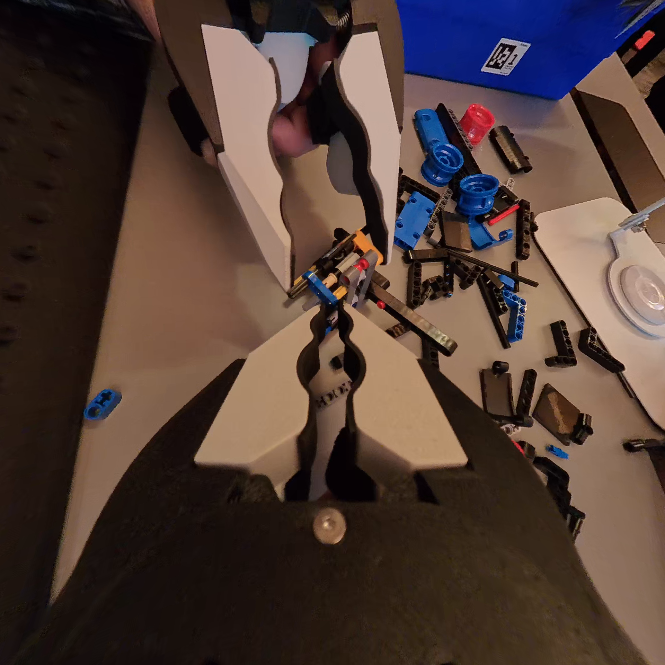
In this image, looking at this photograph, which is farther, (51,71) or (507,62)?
(507,62)

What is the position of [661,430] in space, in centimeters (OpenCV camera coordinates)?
(27.5, 8.2, 23.3)

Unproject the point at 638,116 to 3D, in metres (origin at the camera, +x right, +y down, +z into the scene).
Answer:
(0.467, -0.330, 0.425)

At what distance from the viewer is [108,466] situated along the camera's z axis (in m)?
0.135

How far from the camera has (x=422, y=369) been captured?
3.57 inches

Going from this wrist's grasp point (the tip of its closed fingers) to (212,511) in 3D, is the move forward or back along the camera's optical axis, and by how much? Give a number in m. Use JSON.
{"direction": "back", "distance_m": 0.101}

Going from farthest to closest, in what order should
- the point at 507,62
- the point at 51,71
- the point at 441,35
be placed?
the point at 507,62 → the point at 441,35 → the point at 51,71

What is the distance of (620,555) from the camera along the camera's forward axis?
18.7 cm

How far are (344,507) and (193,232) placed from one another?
190 mm

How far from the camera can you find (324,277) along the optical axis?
0.500 ft

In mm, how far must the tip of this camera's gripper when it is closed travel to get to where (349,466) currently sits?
94

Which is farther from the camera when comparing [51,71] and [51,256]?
[51,71]

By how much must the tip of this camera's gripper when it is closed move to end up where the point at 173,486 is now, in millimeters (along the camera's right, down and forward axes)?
(-34, 47, -94)

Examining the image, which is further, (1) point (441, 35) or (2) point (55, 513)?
(1) point (441, 35)

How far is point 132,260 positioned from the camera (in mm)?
169

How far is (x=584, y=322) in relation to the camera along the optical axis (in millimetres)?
252

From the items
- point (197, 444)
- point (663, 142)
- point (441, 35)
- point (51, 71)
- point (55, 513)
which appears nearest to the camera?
point (197, 444)

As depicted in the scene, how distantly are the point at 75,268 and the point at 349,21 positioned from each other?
176mm

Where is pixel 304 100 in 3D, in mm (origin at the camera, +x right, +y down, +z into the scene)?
(-16, -133, 160)

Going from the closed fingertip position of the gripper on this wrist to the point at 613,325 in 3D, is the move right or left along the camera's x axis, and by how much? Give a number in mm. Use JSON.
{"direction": "right", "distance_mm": 255}

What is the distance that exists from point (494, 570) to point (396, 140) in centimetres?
16.5

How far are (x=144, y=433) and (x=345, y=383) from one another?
11.1cm

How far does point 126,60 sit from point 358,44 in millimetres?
187

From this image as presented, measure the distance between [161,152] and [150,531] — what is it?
23.6 cm

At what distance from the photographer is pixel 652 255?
0.303 metres

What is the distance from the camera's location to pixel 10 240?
0.137m

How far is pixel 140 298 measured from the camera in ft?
0.536
